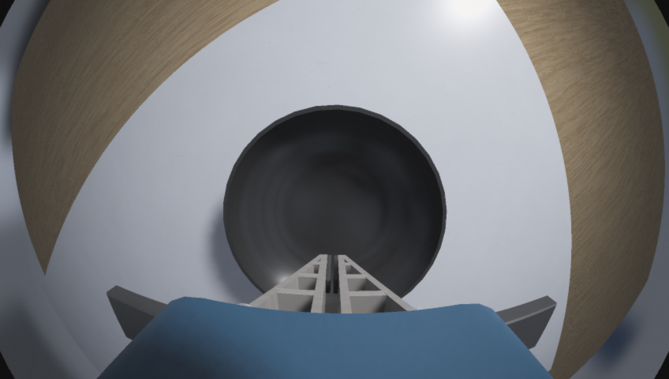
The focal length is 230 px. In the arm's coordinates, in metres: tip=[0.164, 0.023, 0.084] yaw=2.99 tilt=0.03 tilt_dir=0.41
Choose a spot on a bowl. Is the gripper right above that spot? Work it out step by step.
Bowl: pixel (334, 199)
Going straight down, the gripper lands at: (336, 211)
Error right in the image ≈ -0.002 m
Error up in the image ≈ 0.010 m
Image right, in the arm's axes = (cos(yaw), sin(yaw)) = (cos(2.99), sin(2.99)) = (-0.989, 0.151)
Image up, in the arm's axes = (-sin(yaw), cos(yaw)) = (-0.151, -0.989)
Move = error right × image right + error up × image up = -0.002 × (-0.989, 0.151) + 0.010 × (-0.151, -0.989) = (0.000, -0.010) m
Goal = tip + move = (0.164, 0.023) + (0.000, -0.010) = (0.164, 0.013) m
Distance to move = √(0.000² + (-0.010)²) = 0.010 m
Lined up (within 0.02 m)? 0.010 < 0.02, so yes
